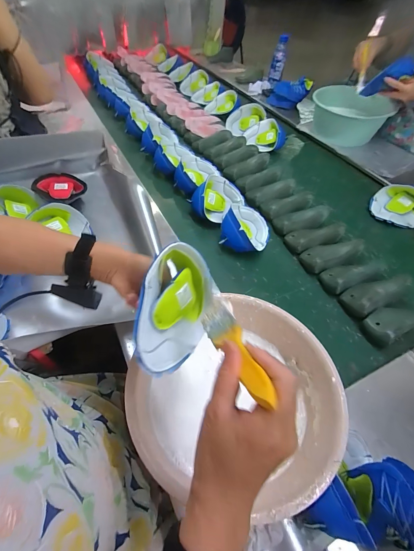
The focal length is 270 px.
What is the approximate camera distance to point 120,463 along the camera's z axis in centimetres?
38.1

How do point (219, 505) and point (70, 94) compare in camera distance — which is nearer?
point (219, 505)

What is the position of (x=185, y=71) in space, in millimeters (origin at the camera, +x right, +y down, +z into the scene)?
(-135, -1156, 1575)

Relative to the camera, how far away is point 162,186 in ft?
3.075

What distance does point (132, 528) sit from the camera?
345 mm

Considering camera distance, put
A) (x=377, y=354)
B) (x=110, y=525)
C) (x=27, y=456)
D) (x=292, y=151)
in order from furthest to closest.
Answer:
1. (x=292, y=151)
2. (x=377, y=354)
3. (x=110, y=525)
4. (x=27, y=456)

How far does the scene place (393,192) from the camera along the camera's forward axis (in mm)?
960

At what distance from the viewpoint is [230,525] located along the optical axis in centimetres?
19.1

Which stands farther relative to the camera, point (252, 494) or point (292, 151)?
point (292, 151)

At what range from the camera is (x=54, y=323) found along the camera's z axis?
0.534 meters

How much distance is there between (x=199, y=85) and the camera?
1506 millimetres

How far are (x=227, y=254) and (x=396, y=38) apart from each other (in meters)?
1.128

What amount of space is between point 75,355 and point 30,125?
33.04 inches

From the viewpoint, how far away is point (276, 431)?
187 mm

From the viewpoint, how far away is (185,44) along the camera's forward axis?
6.490 ft

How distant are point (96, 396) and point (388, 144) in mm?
1417

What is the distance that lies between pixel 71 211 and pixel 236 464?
680 mm

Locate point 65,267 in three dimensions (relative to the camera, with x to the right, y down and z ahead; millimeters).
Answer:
(-204, -11, 367)

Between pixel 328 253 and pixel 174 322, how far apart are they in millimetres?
544

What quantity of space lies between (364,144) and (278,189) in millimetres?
586

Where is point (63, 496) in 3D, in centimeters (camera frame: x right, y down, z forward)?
(-10.7, 16.5, 18.2)

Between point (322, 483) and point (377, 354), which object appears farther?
point (377, 354)

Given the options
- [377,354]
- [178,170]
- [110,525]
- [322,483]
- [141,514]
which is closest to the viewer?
[110,525]
